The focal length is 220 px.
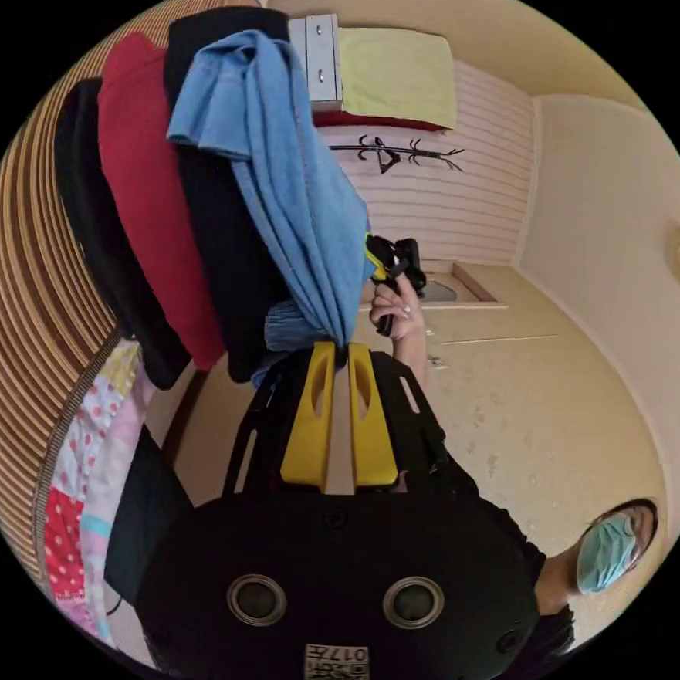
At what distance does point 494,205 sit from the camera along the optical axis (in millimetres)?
1887

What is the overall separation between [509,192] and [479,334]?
202.8 cm

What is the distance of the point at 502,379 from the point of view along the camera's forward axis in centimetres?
104.0

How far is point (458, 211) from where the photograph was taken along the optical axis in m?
1.994

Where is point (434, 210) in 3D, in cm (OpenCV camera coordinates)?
(102.7, -142.5, 201.6)

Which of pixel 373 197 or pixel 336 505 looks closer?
pixel 336 505

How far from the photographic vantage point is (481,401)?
3.138ft

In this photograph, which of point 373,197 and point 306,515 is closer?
point 306,515

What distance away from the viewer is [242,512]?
0.044 meters

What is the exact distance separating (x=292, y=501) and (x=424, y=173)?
2.562 m

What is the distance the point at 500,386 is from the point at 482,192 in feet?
7.189

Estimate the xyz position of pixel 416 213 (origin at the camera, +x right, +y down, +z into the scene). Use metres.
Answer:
(0.819, -1.376, 2.058)

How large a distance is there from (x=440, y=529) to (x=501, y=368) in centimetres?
142.8

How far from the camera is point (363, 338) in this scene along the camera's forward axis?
135.0cm

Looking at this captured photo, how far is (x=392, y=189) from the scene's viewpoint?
1886mm

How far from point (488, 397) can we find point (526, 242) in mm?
2567

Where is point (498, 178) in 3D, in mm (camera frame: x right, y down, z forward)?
(1771, -1850, 1663)

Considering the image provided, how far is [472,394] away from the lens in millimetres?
1001

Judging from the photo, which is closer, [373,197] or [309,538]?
[309,538]

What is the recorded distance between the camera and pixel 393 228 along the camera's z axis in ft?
7.191

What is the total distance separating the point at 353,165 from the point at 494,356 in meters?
2.047
